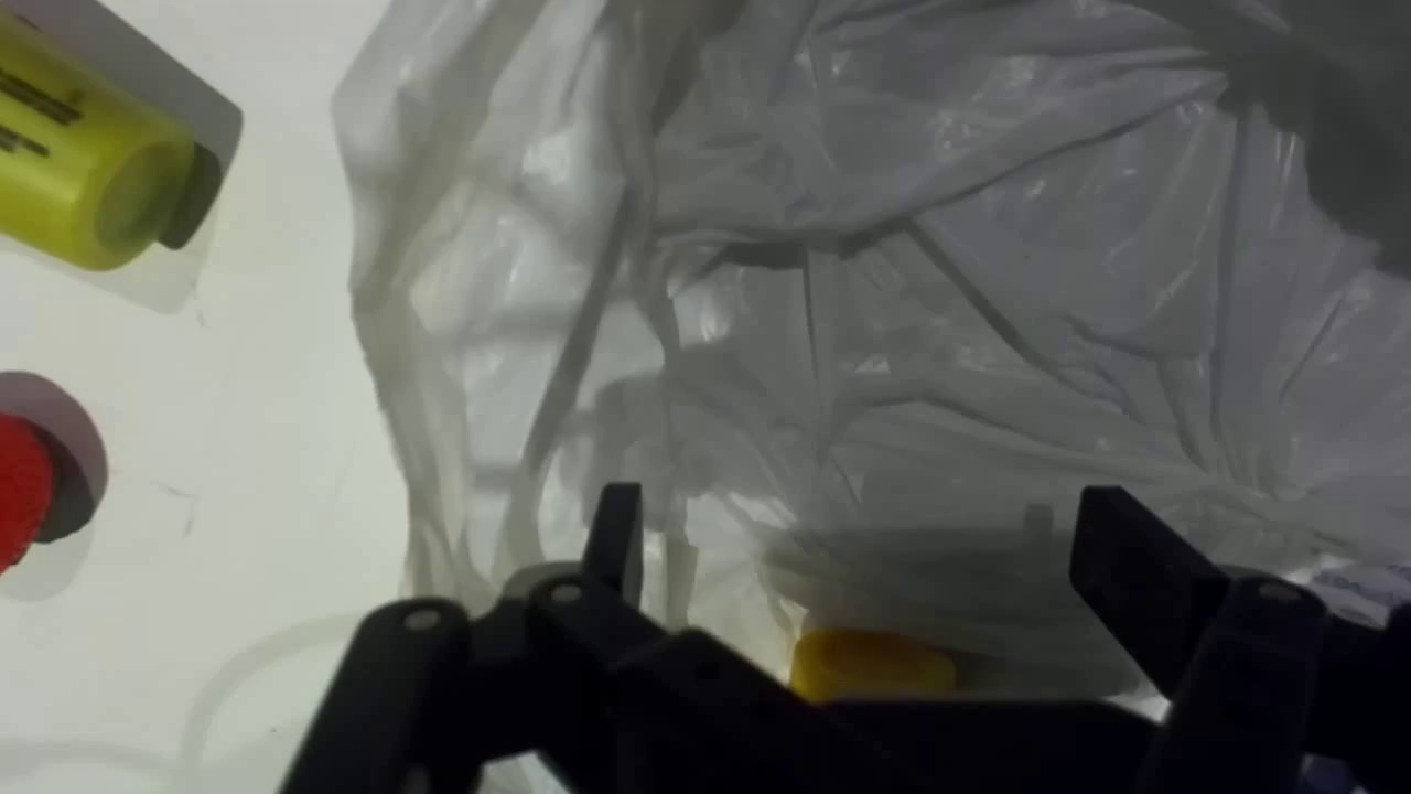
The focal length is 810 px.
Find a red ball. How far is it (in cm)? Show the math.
Location: (27, 467)
Edges: (27, 422), (27, 549)
Size in the image = 549 − 422 = 127 px
True size ≈ 3.1 cm
Distance = focal length × true size / size in the image = 810 × 3.1 / 127 = 19.8 cm
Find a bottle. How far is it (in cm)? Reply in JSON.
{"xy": [95, 152], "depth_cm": 15.7}
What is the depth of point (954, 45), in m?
0.17
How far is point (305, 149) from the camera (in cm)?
18.8
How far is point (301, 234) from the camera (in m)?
0.19
